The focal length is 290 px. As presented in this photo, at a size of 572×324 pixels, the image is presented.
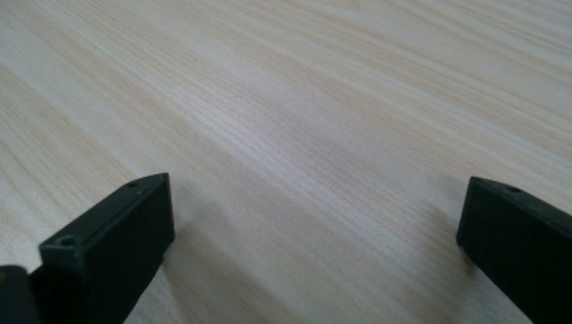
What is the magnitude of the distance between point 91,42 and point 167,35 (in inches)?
1.44

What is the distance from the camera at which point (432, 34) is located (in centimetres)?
14.1

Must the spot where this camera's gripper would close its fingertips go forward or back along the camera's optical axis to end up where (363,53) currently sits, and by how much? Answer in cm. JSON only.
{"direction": "forward", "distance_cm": 2.3}

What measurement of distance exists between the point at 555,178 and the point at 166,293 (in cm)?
14.4

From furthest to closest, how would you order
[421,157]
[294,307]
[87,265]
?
[421,157] → [294,307] → [87,265]

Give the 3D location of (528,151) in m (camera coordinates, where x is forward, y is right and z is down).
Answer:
(0.113, 0.095, -0.004)

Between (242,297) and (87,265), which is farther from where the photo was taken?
(242,297)

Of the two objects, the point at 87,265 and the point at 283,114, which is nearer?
the point at 87,265

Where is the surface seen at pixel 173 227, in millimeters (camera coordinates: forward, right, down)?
(95, -36, 21)

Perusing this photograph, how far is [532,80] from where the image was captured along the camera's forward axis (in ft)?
0.421

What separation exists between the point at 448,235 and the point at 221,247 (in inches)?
3.05

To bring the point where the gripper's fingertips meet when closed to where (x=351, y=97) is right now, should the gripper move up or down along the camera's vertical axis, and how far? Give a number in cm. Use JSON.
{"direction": "up", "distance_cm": 3.6}

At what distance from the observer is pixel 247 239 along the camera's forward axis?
0.100m

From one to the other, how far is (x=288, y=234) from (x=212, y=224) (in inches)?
1.04

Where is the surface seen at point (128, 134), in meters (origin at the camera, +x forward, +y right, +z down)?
(0.117, -0.063, -0.011)

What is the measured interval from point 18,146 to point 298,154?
11.1 centimetres

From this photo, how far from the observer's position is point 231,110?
122mm

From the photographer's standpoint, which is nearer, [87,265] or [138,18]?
[87,265]

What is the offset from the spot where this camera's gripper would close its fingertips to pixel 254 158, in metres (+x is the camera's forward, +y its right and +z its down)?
(0.000, -0.021, -0.010)

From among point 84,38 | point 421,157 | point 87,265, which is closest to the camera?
point 87,265

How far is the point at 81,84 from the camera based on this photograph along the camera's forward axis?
0.129 meters

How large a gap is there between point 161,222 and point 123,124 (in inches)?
2.53

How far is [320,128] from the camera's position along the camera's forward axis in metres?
0.118

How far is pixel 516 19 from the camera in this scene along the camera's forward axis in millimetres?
145

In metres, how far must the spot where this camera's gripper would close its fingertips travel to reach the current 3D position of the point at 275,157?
0.016

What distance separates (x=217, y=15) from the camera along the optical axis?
0.147 metres

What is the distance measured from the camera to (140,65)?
13.3cm
